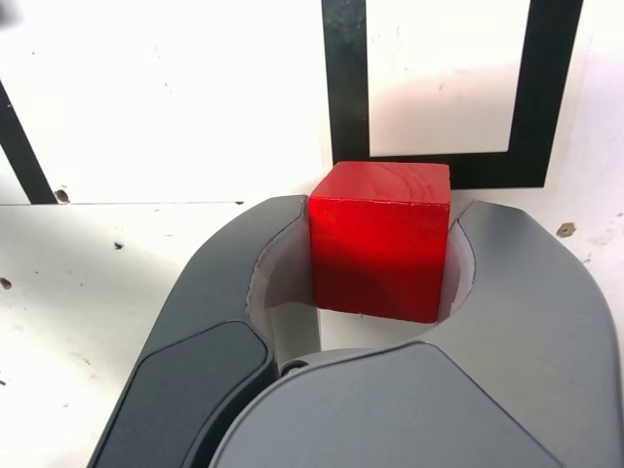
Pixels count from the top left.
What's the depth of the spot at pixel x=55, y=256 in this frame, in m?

0.251 m

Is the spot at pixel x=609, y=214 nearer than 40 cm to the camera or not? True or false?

true

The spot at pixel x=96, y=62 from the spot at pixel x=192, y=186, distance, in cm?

7.4 cm

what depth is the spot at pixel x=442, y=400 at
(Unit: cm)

5.4 cm

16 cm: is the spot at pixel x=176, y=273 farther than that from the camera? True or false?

true

